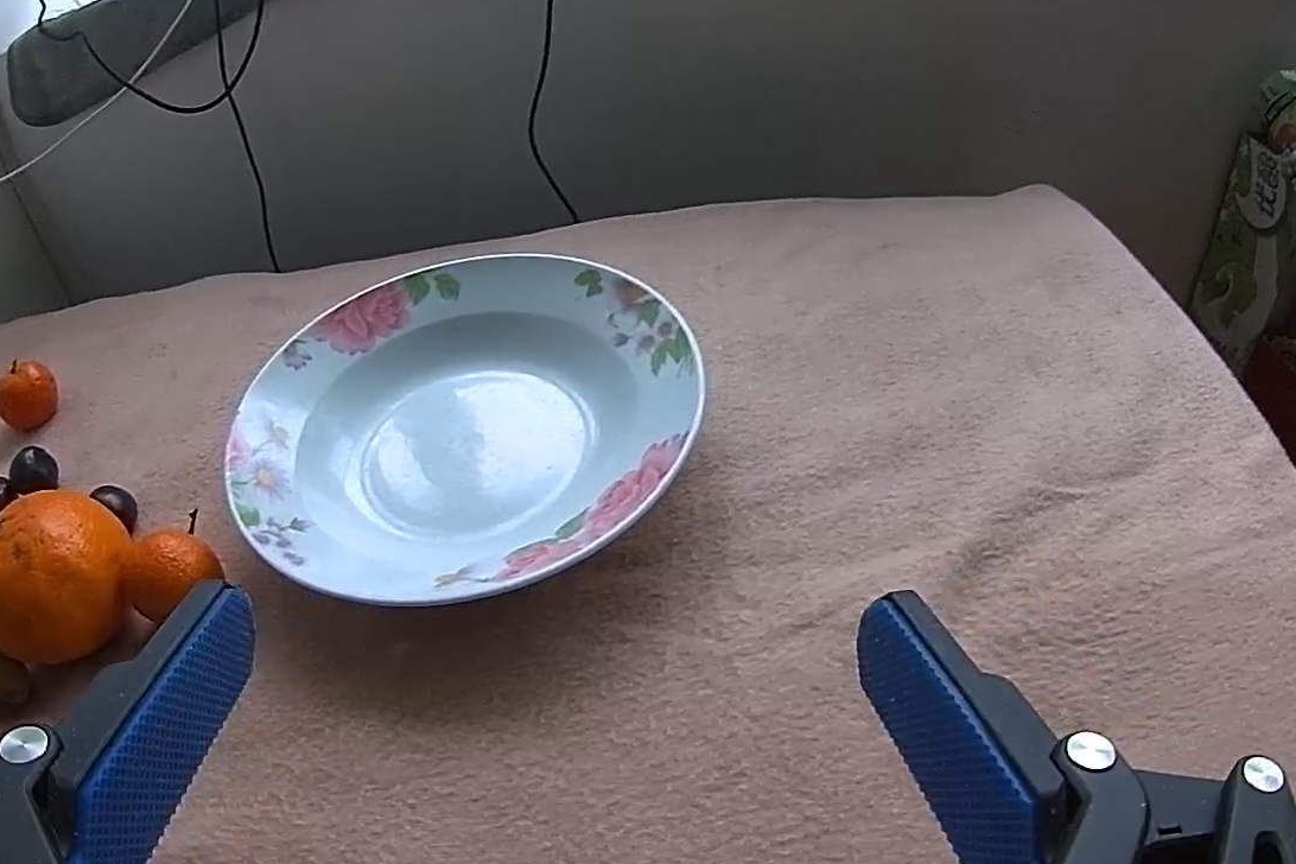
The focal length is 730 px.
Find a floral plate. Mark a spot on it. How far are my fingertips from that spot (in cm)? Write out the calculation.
Where the fingertips would meet: at (557, 585), depth ≈ 12.9 cm
Floral plate: at (470, 424), depth ≈ 28.8 cm
Forward = object depth - fingertip depth = 28.8 - 12.9 = 15.9 cm
Right of the fingertips ≈ -3.3 cm
Down from the fingertips ≈ -2.1 cm
Total distance = sqrt(forward^2 + right^2 + down^2) = sqrt(15.9^2 + (-3.3)^2 + (-2.1)^2) = 16.4 cm
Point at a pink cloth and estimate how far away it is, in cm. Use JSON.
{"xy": [595, 852], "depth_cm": 15.8}
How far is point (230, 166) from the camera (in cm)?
51.5
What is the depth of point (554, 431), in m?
0.276
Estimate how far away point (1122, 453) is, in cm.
21.9
